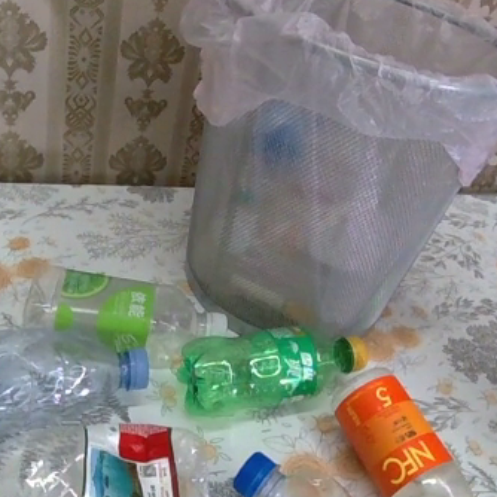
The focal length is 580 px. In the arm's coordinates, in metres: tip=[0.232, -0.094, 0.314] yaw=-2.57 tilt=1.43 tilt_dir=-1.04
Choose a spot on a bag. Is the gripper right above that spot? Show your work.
Bag: pixel (371, 75)
Where the gripper would land: below the picture
Error right in the picture ≈ 0.076 m
Error up in the picture ≈ 0.290 m
Picture right, in the arm's axes = (cos(yaw), sin(yaw)) = (cos(-2.57), sin(-2.57)) = (-0.841, -0.541)
Picture up, in the arm's axes = (-sin(yaw), cos(yaw)) = (0.541, -0.841)
Move = error right × picture right + error up × picture up = 0.076 × (-0.841, -0.541) + 0.290 × (0.541, -0.841) = (0.093, -0.285) m
Target = tip + move = (0.232, -0.094) + (0.093, -0.285) = (0.325, -0.379) m
Distance to move = √(0.093² + (-0.285)²) = 0.300 m
Lined up (within 0.02 m)? 0.300 ≥ 0.02, so no
